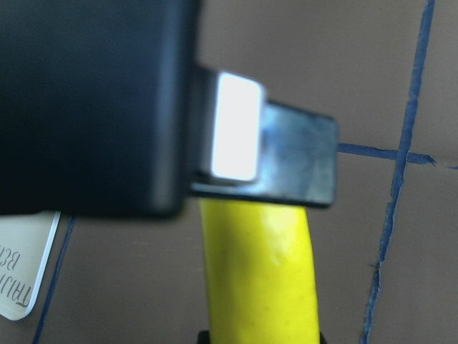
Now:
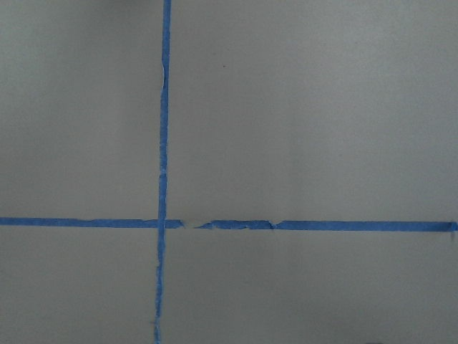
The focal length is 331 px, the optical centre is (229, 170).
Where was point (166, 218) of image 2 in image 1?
[409, 151]
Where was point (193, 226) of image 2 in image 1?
[446, 165]
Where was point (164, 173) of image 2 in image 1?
[414, 100]
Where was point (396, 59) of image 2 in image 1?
out of view
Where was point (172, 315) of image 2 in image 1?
[401, 262]
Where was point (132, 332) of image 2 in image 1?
[343, 270]
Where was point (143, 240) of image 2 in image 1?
[374, 171]
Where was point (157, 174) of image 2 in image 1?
[404, 100]
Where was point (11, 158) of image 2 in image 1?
[231, 67]
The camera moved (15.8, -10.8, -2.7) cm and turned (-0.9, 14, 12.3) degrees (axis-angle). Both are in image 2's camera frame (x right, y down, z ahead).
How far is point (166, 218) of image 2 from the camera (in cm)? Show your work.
Same point in image 1: (409, 151)
Lens distortion: small
With the camera's turn undone = (409, 151) rotated by (0.9, -14, -12.3) degrees = (308, 121)
Disparity in x = 308 - 166 = 142 px
Pixels from centre = 308 - 229 = 79 px
Depth = (focal length × move right - pixels from centre × move ahead) / disparity = (331 × 15.8 - 79 × (-2.7)) / 142 = (5229.8 - (-213.3)) / 142 = 5443.1 / 142 = 38.3 cm
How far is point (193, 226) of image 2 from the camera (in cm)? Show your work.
Same point in image 1: (446, 165)
Lens distortion: small
With the camera's turn undone = (446, 165) rotated by (0.9, -14, -12.3) degrees = (340, 128)
Disparity in x = 340 - 193 = 147 px
Pixels from centre = 340 - 229 = 111 px
Depth = (focal length × move right - pixels from centre × move ahead) / disparity = (331 × 15.8 - 111 × (-2.7)) / 147 = (5229.8 - (-299.7)) / 147 = 5529.5 / 147 = 37.6 cm
